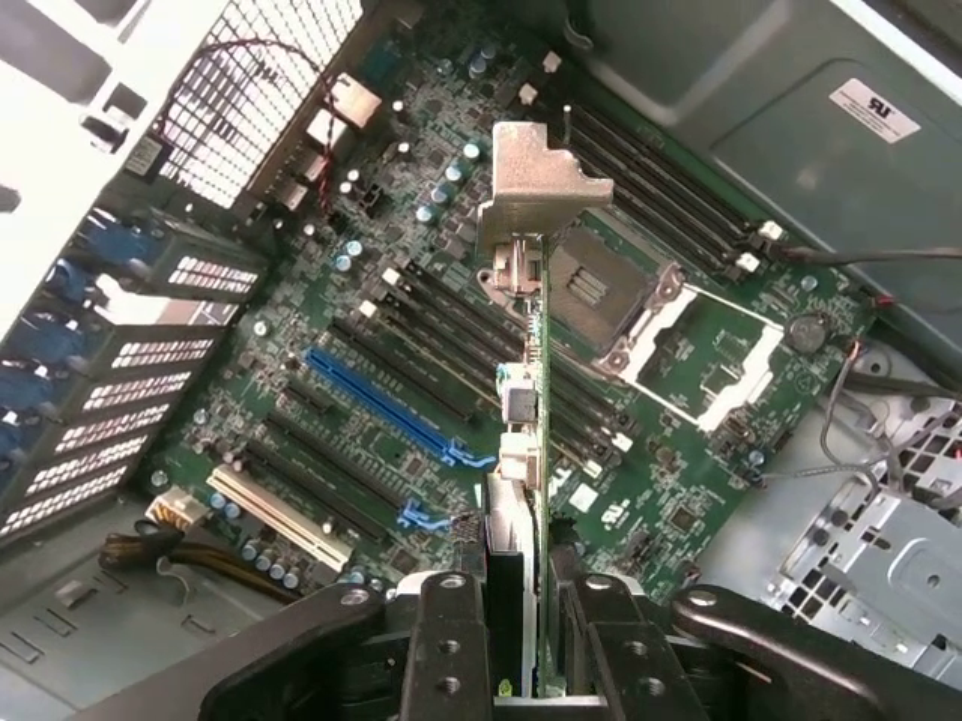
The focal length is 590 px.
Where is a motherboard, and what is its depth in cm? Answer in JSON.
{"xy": [349, 397], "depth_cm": 32.1}
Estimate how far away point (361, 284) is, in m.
0.318
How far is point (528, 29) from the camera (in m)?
0.310
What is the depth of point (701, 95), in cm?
27.2
